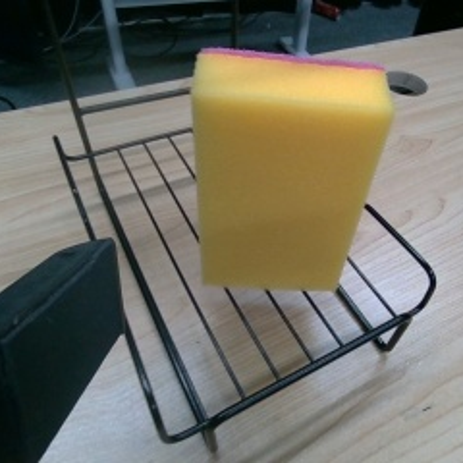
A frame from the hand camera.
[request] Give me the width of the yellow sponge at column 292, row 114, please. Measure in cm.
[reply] Width-wise, the yellow sponge at column 292, row 114 comes in at 6.5 centimetres.
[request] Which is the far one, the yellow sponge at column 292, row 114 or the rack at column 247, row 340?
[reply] Comparing how far the yellow sponge at column 292, row 114 and the rack at column 247, row 340 are from the camera, the farther is the rack.
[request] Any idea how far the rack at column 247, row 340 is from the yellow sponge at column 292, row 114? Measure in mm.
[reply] Straight-line distance, the rack at column 247, row 340 to the yellow sponge at column 292, row 114: 140 millimetres.
